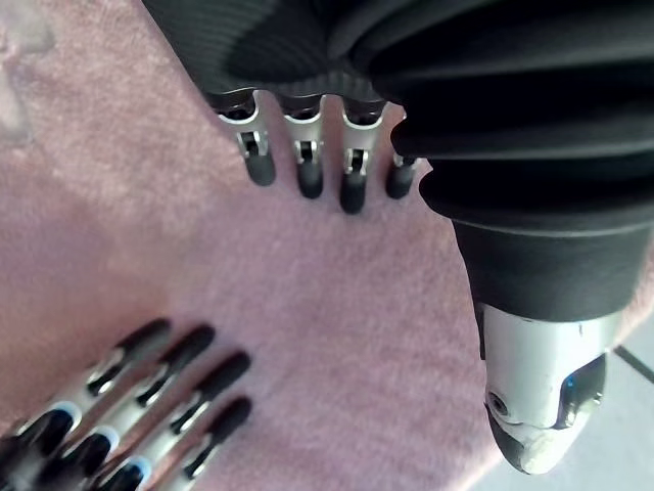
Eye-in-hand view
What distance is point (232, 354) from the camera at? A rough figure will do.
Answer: 17 cm
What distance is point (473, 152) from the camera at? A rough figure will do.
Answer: 5 cm
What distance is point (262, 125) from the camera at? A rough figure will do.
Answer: 14 cm
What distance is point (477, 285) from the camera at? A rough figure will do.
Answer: 7 cm
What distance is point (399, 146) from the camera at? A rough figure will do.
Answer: 7 cm
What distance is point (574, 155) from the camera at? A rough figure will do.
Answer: 4 cm
